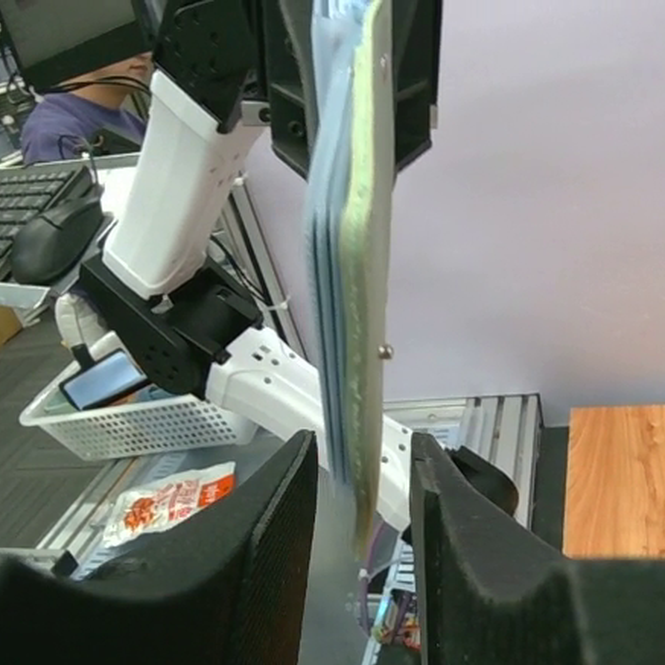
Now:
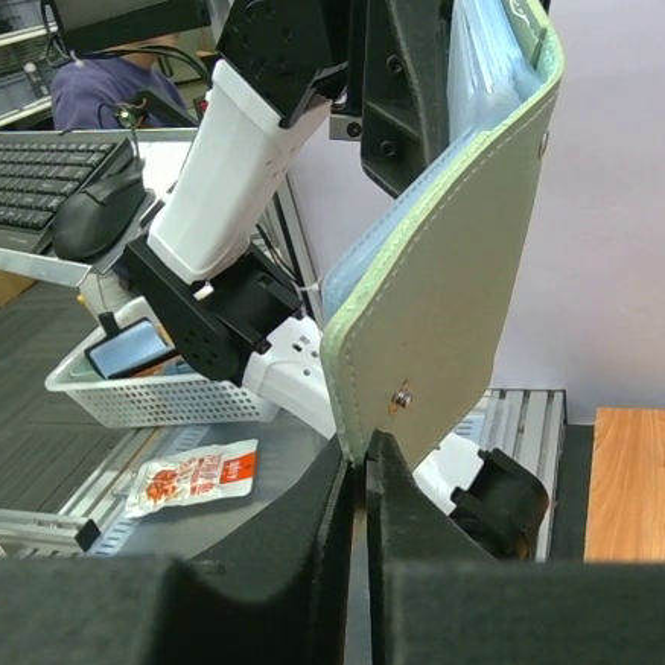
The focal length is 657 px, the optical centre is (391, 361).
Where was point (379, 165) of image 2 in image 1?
[288, 145]
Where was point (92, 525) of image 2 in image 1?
[68, 557]
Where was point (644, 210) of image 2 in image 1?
[599, 208]
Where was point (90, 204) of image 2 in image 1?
[47, 228]
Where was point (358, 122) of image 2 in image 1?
[267, 107]
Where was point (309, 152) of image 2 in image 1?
[264, 170]
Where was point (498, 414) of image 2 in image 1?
[473, 421]
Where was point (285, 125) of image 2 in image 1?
[223, 130]
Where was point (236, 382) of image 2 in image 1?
[200, 396]
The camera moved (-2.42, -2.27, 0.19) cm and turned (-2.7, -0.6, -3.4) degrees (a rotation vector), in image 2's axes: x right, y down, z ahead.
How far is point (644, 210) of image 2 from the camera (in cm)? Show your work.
In image 1: (599, 208)
Lens distortion: small
Without the rotation = (599, 208) rotated by (2.7, 0.6, 3.4) degrees = (619, 187)
Disparity in x = 619 - 644 = -25 px
Pixels from centre = 619 - 391 = 228 px
Depth = (focal length * move right - pixels from centre * move ahead) / disparity = (657 * (-2.42) - 228 * 0.19) / (-25) = (-1589.94 - 43.32) / (-25) = -1633.26 / (-25) = 65.3 cm
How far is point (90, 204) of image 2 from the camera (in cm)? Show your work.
In image 1: (47, 228)
Lens distortion: small
Without the rotation = (47, 228) rotated by (2.7, 0.6, 3.4) degrees = (61, 176)
Disparity in x = 61 - 90 = -29 px
Pixels from centre = 61 - 391 = -330 px
Depth = (focal length * move right - pixels from centre * move ahead) / disparity = (657 * (-2.42) - (-330) * 0.19) / (-29) = (-1589.94 - (-62.7)) / (-29) = -1527.24 / (-29) = 52.7 cm
